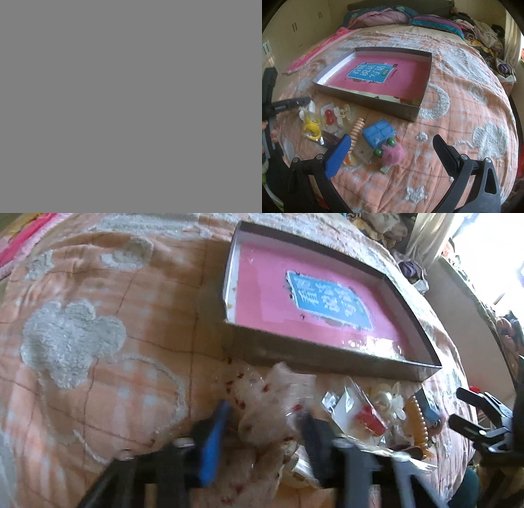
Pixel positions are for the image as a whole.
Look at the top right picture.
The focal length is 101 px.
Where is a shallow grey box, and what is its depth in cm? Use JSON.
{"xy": [376, 102], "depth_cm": 16.4}
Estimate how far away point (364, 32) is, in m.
0.625
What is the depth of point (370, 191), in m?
0.111
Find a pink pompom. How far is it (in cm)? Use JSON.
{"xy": [394, 154], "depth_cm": 12.1}
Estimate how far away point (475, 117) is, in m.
0.162
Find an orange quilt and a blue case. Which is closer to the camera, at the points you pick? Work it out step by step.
Orange quilt: at (466, 114), depth ≈ 16.7 cm
Blue case: at (378, 132), depth ≈ 14.0 cm
Depths: 14.0 < 16.7
Closer to the camera: blue case
